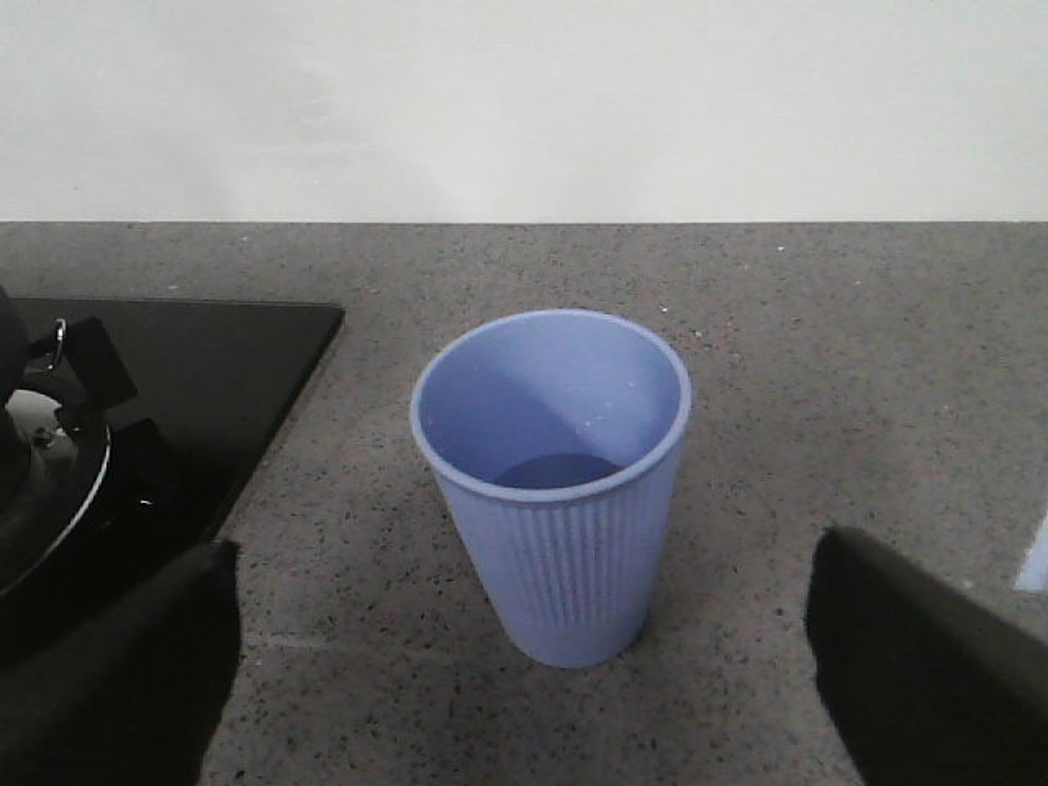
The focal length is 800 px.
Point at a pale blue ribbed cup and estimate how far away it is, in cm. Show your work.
Location: (551, 413)
Opposite edges: (510, 316), (646, 610)
Size in the image = sqrt((646 - 510)**2 + (610 - 316)**2) = 324 px
True size ~ 10.9 cm
Distance from the camera = focal length * true size / size in the image = 800 * 10.9 / 324 = 26.9 cm
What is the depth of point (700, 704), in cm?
26.7
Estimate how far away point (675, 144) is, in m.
0.478
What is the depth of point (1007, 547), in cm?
30.2
